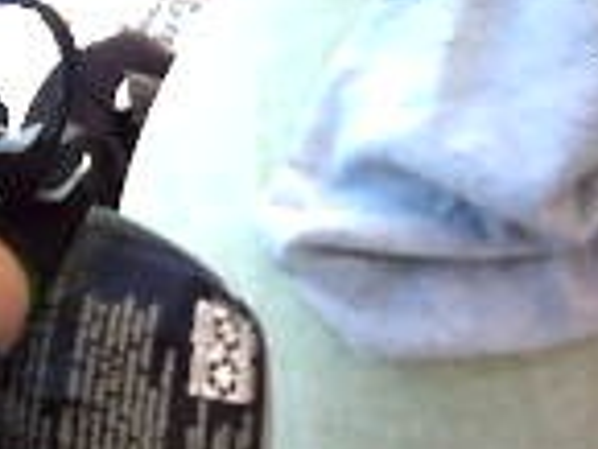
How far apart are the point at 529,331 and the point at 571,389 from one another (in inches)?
1.46

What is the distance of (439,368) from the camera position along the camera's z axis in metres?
0.125

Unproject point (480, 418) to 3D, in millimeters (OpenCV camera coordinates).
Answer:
(73, 80, 110)

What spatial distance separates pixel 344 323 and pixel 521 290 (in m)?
0.073

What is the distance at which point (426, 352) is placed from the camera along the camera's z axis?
4.64 inches

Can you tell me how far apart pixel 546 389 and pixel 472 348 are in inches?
1.61

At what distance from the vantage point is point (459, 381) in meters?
0.119

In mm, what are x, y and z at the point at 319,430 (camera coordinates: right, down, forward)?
(10, 100, 145)

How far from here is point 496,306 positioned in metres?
0.104

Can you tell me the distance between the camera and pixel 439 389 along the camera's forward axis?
0.123 metres

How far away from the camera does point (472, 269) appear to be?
0.366 ft

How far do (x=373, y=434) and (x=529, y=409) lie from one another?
0.069 m

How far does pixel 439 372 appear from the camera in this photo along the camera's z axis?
0.125m

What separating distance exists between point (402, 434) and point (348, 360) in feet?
0.141

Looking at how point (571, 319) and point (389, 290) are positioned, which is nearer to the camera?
point (571, 319)

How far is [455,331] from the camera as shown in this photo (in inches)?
4.33

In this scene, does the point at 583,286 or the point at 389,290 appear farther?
the point at 389,290

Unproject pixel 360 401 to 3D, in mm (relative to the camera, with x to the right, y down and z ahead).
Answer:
(28, 81, 140)

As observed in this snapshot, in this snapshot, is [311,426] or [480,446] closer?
[480,446]

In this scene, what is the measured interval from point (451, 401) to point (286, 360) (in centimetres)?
8.4

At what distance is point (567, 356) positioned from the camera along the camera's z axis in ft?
0.321
